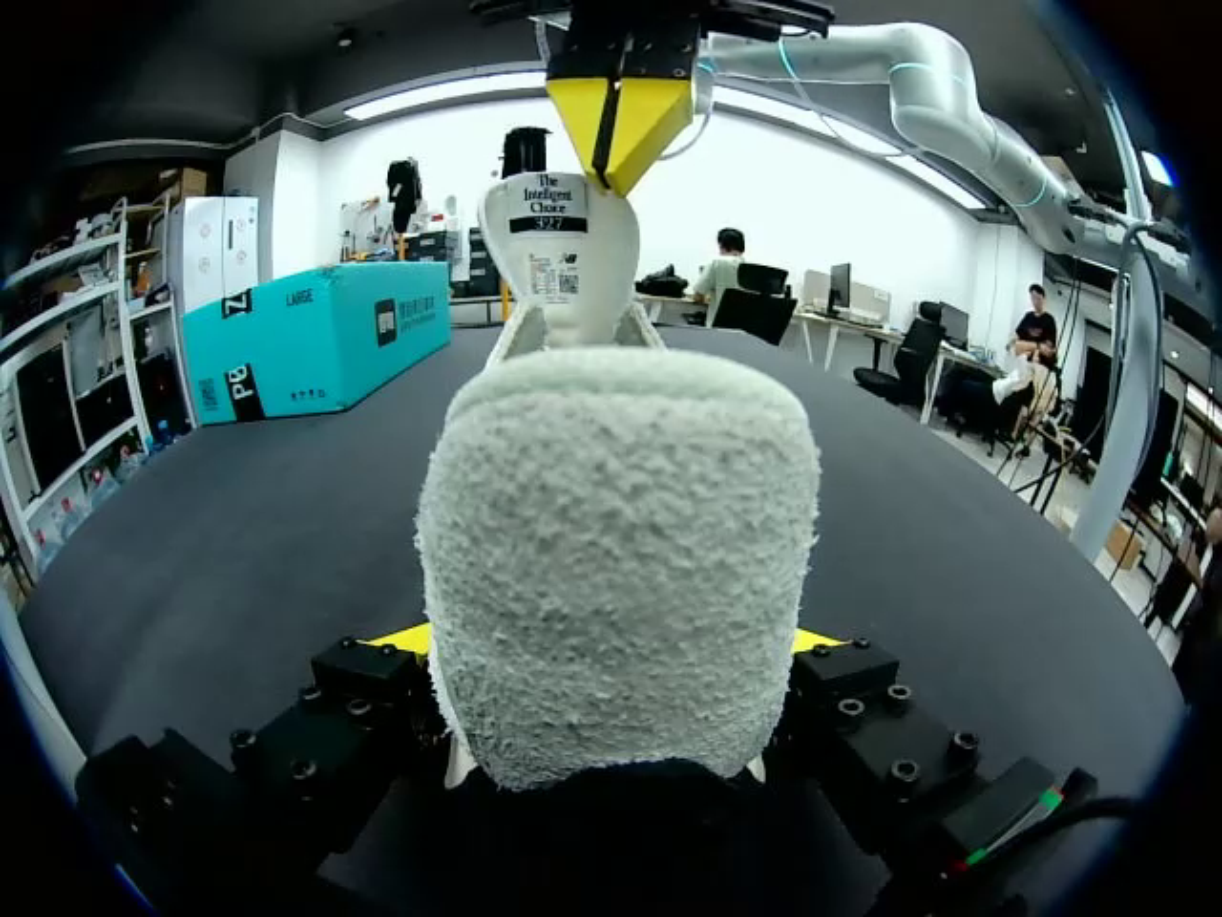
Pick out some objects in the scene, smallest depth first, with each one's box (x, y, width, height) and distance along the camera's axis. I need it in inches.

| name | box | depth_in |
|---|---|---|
| teal shoe box | [183, 262, 268, 162] | 12.6 |
| black office chair | [712, 264, 84, 82] | 75.4 |
| black office chair | [853, 302, 90, 103] | 89.5 |
| computer monitor | [827, 264, 25, 51] | 102.0 |

